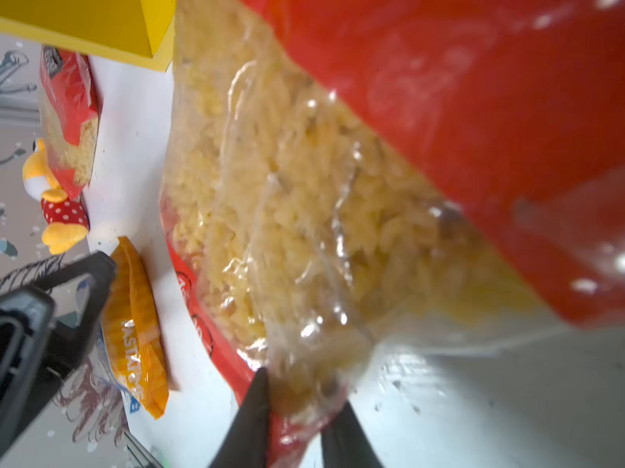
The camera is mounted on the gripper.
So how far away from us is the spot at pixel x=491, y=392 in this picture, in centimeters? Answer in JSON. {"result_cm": 8.7}
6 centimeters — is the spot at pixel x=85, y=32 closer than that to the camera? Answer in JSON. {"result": false}
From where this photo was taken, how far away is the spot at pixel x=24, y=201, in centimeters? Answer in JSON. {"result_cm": 55.7}
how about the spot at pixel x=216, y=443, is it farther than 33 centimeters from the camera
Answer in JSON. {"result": false}
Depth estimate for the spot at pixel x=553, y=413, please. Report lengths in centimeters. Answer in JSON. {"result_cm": 7.8}
